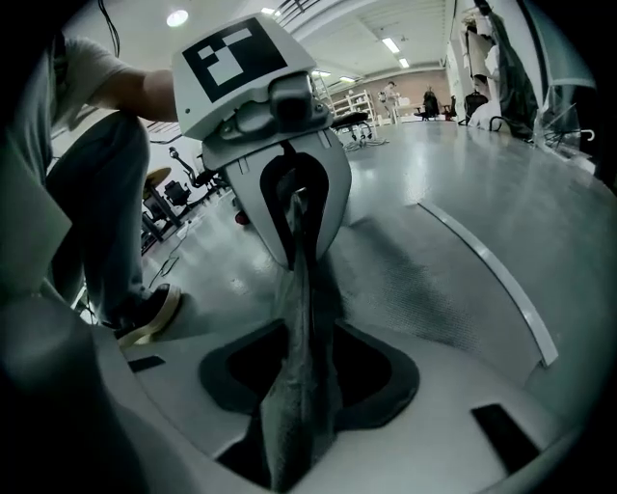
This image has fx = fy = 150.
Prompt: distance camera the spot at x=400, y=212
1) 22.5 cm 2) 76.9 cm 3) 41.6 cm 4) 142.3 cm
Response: 1

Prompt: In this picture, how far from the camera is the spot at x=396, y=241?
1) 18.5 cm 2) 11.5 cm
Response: 1

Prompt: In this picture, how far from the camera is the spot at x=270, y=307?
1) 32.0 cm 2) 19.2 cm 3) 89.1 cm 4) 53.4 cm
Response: 2

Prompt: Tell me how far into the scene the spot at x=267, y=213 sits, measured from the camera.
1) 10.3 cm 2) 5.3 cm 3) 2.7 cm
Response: 1

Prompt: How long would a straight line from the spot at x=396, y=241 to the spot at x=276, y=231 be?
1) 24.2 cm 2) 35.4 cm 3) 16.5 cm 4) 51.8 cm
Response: 3

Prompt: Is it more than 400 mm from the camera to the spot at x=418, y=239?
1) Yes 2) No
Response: 2

